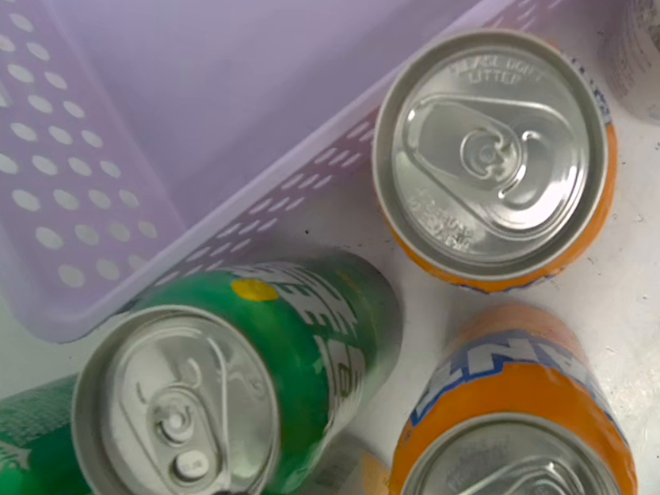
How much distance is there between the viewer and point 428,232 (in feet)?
0.392

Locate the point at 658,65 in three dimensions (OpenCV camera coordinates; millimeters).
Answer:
(97, -51, 138)

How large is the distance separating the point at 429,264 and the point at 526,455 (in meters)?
0.045

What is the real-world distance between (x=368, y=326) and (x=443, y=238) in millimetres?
80

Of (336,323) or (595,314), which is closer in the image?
(336,323)

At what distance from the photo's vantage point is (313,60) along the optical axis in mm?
238

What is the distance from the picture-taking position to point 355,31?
0.231 meters

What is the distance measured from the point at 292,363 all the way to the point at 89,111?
0.175m

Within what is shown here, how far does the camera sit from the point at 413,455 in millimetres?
128

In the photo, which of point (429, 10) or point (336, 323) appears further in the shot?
point (429, 10)

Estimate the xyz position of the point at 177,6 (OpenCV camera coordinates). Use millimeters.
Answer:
(-66, -103, 257)

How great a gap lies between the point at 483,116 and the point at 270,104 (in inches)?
5.97

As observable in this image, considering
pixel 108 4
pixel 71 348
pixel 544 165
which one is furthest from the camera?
pixel 71 348

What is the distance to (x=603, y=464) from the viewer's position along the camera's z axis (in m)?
0.108

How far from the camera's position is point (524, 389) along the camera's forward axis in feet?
0.402

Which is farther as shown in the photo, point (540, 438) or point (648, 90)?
point (648, 90)

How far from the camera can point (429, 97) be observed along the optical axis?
11.4cm

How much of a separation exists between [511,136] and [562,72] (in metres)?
0.017

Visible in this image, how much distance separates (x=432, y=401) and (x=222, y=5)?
19.2cm

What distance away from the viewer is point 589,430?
112mm

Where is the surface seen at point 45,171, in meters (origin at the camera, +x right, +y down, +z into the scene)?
(-0.100, -0.027, 0.224)

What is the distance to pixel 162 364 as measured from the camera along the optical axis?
14.8cm

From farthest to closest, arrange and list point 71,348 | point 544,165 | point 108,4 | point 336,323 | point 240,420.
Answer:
point 71,348
point 108,4
point 336,323
point 240,420
point 544,165
